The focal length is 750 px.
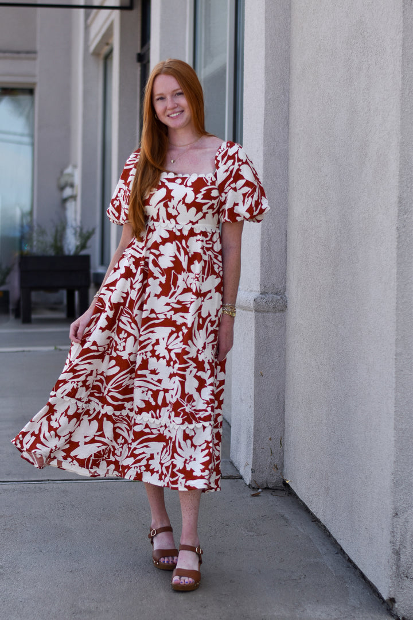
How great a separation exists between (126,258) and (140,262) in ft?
0.21

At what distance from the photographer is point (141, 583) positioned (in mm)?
2430

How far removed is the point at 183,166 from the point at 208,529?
1400mm

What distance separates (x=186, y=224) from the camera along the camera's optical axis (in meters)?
2.44

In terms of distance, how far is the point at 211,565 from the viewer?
2.59 m

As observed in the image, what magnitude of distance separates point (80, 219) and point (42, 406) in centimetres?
610

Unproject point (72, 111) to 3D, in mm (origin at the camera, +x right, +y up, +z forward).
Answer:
(-2242, 3327, 12531)

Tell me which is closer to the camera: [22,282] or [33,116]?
[22,282]

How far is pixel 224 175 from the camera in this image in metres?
2.42

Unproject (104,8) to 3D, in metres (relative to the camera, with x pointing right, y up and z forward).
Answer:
(-1.00, 2.94, 7.31)

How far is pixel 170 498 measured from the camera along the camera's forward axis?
10.7ft

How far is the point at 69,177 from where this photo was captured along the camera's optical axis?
11672 mm

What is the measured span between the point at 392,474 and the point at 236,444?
1.53m

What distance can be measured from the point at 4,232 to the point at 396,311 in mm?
11805

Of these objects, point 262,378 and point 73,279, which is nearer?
point 262,378

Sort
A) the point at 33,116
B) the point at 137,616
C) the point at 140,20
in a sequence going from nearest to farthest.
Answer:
the point at 137,616, the point at 140,20, the point at 33,116

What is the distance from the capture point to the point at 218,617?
7.27 feet

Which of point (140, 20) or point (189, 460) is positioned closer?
point (189, 460)

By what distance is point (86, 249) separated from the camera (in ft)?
34.7

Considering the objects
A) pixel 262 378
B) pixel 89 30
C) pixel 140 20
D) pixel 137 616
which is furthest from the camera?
pixel 89 30

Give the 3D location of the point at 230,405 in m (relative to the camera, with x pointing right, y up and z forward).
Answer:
(0.14, -0.58, 4.52)

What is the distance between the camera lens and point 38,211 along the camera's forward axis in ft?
42.1

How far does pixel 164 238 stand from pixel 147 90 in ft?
1.70
